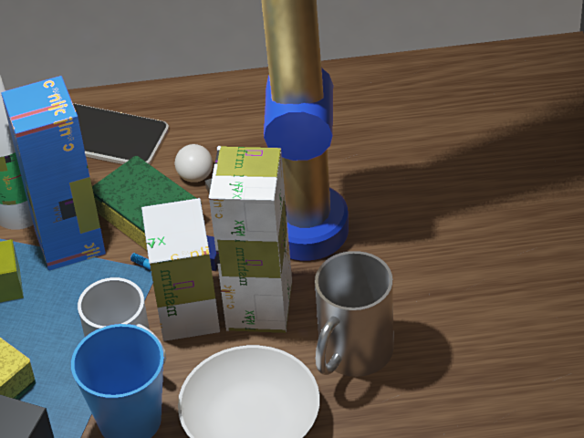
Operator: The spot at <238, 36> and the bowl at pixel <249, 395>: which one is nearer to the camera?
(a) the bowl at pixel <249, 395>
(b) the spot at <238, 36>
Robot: (a)
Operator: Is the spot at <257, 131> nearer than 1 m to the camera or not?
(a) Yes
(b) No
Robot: (b)
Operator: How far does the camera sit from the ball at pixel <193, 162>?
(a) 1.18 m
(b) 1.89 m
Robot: (b)
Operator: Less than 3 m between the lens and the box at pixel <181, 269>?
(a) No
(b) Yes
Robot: (b)
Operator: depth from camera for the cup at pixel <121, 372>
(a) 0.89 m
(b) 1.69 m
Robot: (b)
